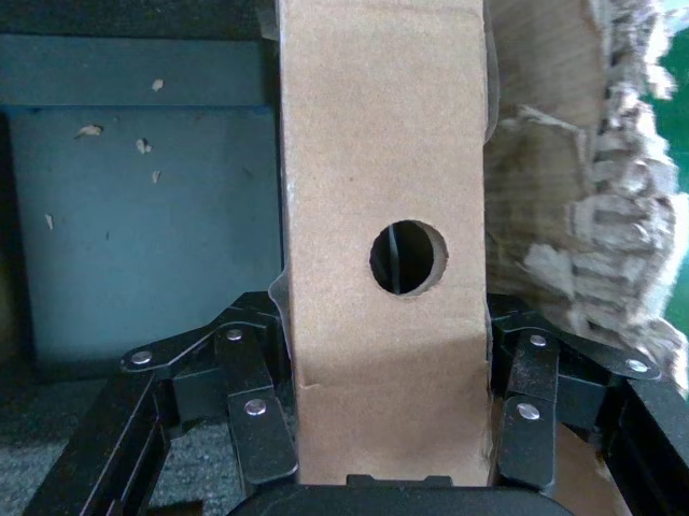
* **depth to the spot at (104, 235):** 29.2cm.
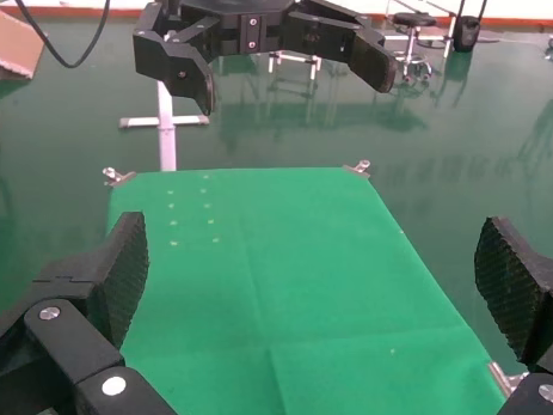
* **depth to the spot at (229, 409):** 71.5cm.
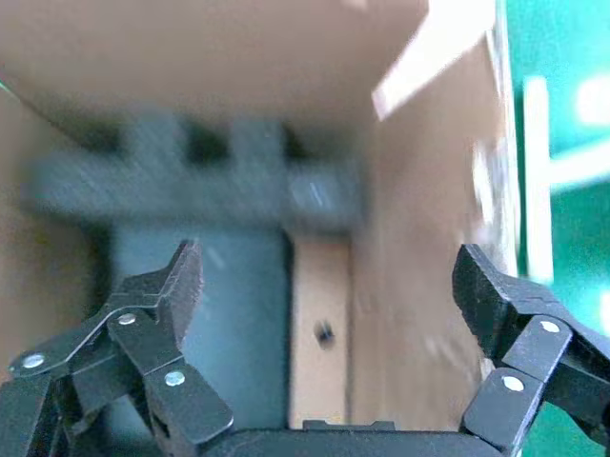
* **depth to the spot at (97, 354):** 9.6cm.
